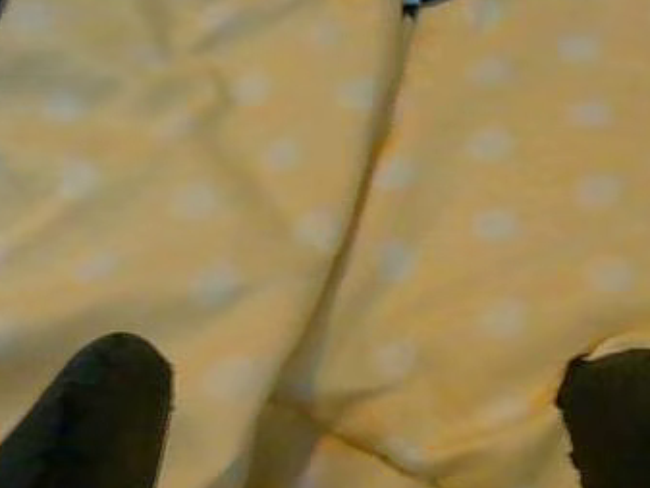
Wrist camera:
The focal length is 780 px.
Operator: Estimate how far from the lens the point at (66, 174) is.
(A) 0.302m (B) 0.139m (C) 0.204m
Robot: (C) 0.204m
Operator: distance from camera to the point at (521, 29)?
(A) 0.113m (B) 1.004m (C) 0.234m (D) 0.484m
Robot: (C) 0.234m
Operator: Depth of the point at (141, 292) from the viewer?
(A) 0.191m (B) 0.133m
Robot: (A) 0.191m
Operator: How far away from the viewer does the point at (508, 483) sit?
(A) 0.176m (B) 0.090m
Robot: (A) 0.176m
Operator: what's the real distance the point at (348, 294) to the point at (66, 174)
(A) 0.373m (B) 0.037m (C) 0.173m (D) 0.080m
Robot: (D) 0.080m
